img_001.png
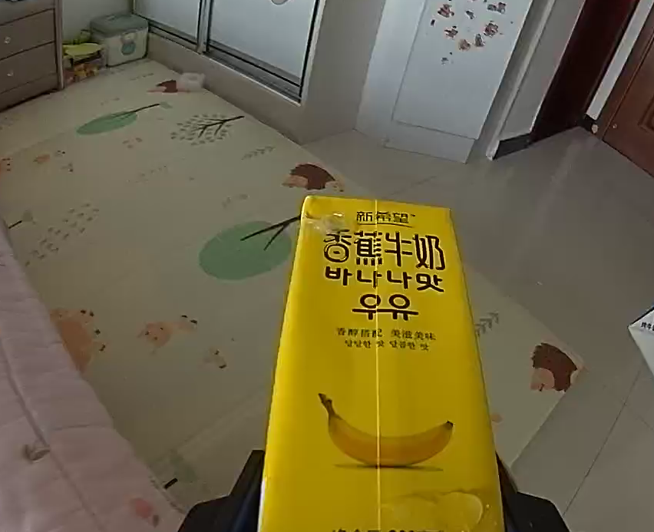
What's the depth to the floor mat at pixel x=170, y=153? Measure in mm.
Roughly 1232 millimeters
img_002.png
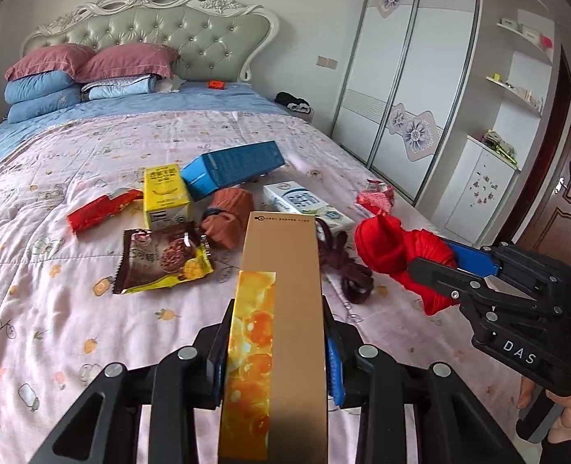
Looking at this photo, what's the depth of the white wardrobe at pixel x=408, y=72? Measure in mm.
Roughly 1391 millimeters
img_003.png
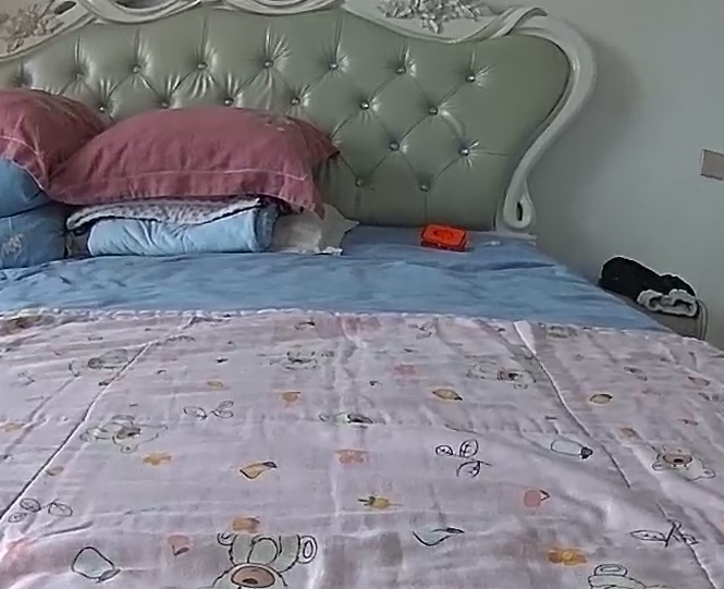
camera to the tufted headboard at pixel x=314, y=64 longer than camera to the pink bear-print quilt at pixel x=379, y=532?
Yes
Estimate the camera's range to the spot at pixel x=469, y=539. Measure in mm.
Roughly 296 millimeters
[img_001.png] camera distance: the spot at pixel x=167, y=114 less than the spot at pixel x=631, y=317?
No
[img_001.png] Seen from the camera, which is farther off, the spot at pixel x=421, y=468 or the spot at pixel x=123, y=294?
The spot at pixel x=123, y=294
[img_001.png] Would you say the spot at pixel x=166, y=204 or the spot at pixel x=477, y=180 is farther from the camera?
The spot at pixel x=477, y=180
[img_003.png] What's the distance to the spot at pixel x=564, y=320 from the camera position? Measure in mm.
Roughly 888 millimeters
